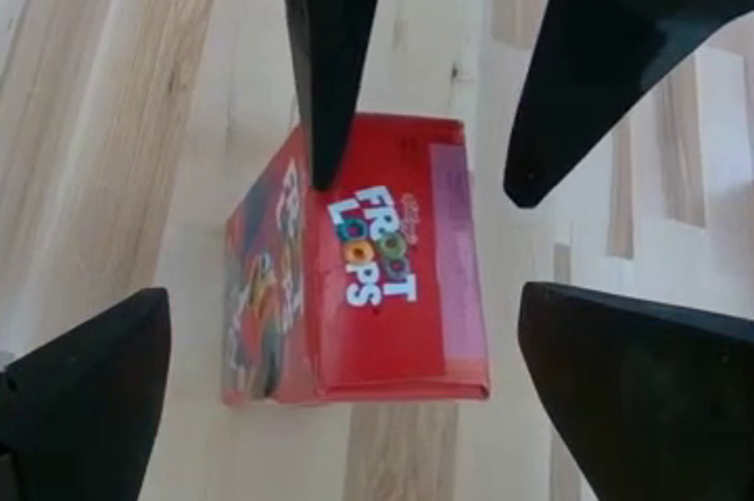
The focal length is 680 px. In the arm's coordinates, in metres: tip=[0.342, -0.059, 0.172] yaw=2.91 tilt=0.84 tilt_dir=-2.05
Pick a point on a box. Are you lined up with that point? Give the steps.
Box: pixel (351, 274)
Where the gripper would land if lowered straight down: (194, 440)
Error right in the picture ≈ 0.018 m
Error up in the picture ≈ 0.024 m
Picture right, in the arm's axes = (cos(yaw), sin(yaw)) = (cos(2.91), sin(2.91)) = (-0.973, 0.230)
Picture up, in the arm's axes = (-sin(yaw), cos(yaw)) = (-0.230, -0.973)
Move = error right × picture right + error up × picture up = 0.018 × (-0.973, 0.230) + 0.024 × (-0.230, -0.973) = (-0.023, -0.019) m
Target = tip + move = (0.342, -0.059) + (-0.023, -0.019) = (0.319, -0.078) m
Length of the move = √((-0.023)² + (-0.019)²) = 0.030 m
Lined up (within 0.02 m)? 0.030 ≥ 0.02, so no
